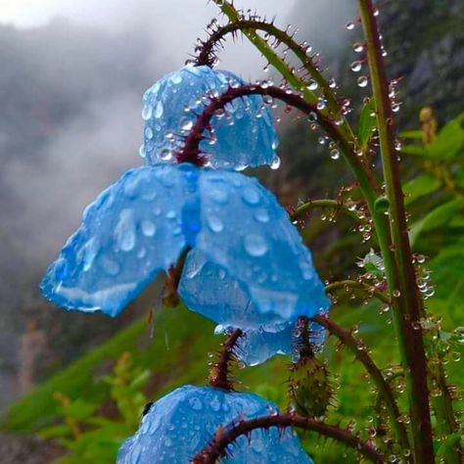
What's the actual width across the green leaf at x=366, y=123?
0.004 m

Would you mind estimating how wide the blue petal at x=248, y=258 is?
0.027 m

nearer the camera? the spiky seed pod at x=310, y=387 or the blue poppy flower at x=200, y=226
the blue poppy flower

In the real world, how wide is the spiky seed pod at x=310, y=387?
0.010 m

